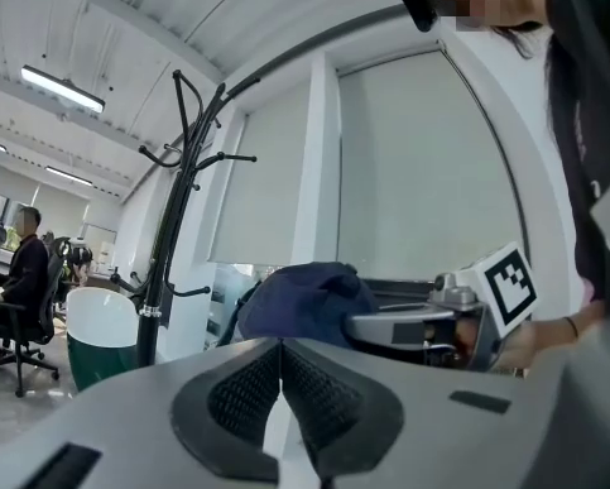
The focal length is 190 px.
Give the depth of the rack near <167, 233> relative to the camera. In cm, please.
39.6
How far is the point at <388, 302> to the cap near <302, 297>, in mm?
716
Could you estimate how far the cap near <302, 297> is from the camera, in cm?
17.4
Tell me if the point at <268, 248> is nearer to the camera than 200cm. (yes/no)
yes
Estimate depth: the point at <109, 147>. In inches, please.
81.8
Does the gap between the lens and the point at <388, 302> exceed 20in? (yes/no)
yes
